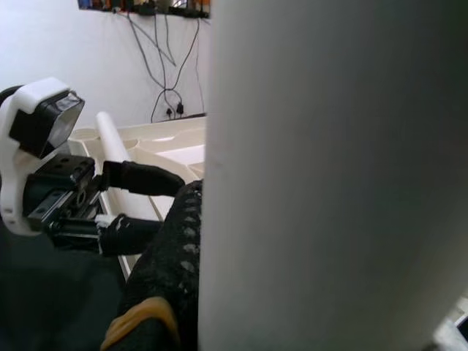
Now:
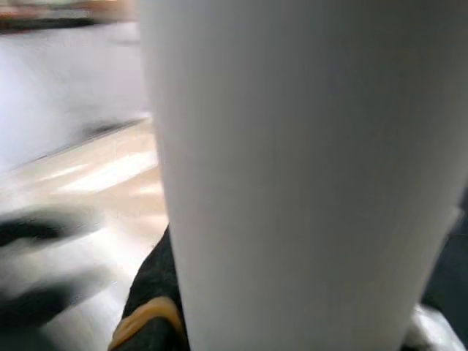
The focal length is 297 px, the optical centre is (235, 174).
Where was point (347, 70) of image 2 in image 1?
out of view
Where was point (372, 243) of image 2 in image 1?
out of view
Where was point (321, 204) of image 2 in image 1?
out of view
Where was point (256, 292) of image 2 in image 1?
out of view
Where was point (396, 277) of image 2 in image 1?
out of view
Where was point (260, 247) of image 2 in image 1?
out of view
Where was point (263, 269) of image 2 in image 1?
out of view
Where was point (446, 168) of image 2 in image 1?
out of view
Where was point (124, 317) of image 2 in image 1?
on the gripper
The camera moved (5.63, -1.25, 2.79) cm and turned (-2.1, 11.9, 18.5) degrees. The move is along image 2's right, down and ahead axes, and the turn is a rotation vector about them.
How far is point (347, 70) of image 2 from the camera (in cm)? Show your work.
In image 1: out of view, so can't triangulate
Estimated depth ≈ 4.3 cm
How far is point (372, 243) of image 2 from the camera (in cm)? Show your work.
In image 1: out of view, so can't triangulate
Estimated depth ≈ 5.4 cm
